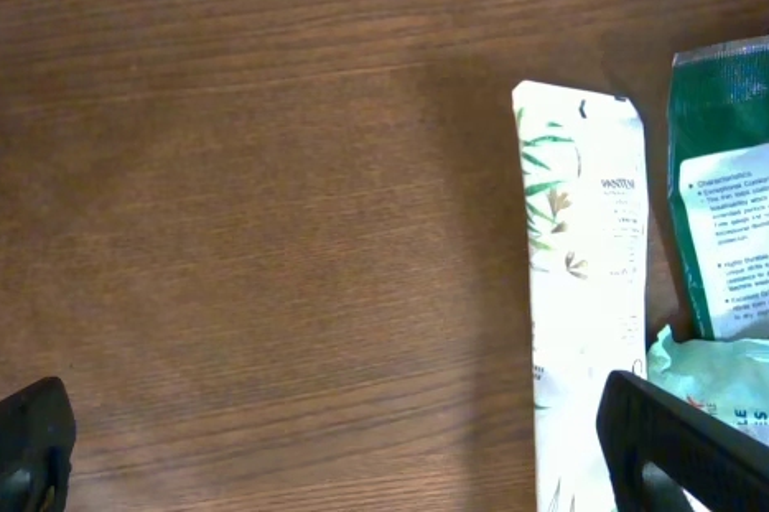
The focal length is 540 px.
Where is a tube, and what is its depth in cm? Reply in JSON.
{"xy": [585, 251], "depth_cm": 18.8}
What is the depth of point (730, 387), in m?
0.204
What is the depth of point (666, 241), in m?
0.234
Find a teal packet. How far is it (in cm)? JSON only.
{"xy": [750, 381], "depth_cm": 20.4}
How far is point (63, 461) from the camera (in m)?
0.094
